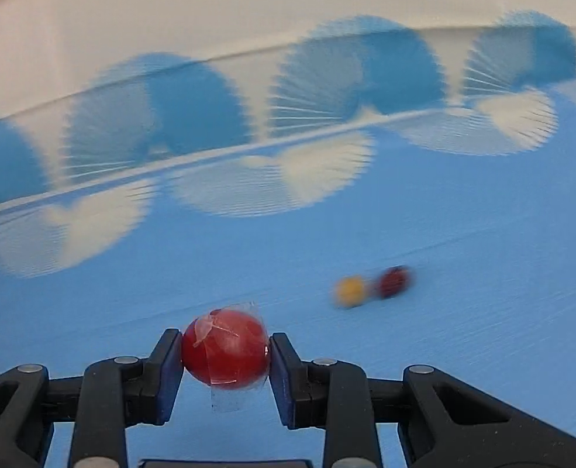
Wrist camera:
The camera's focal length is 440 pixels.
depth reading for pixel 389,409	0.09 meters
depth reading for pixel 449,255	0.39 meters
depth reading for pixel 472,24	0.58 meters
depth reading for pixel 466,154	0.51 meters
